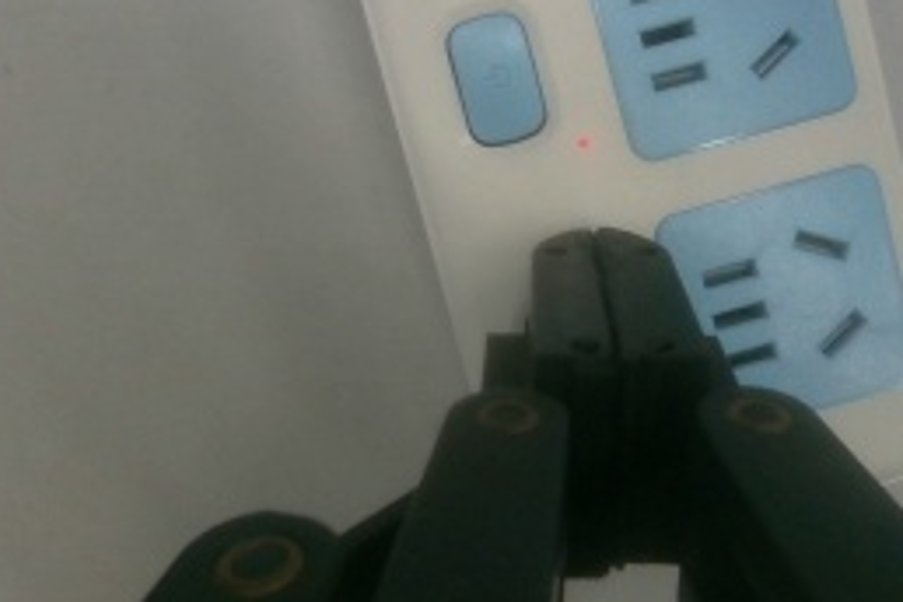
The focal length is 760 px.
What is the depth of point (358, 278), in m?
0.14
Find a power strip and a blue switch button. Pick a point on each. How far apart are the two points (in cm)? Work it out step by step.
Power strip: pixel (621, 15), depth ≈ 10.7 cm
Blue switch button: pixel (495, 75), depth ≈ 10.7 cm
Gap in the image plane ≈ 2.0 cm
Depth gap = 10.7 - 10.7 = 0.0 cm
Distance = √(gap in the image plane² + depth gap²) = √(2.0² + 0.0²) = 2.0 cm
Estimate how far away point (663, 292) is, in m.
0.08
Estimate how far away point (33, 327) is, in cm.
13.5
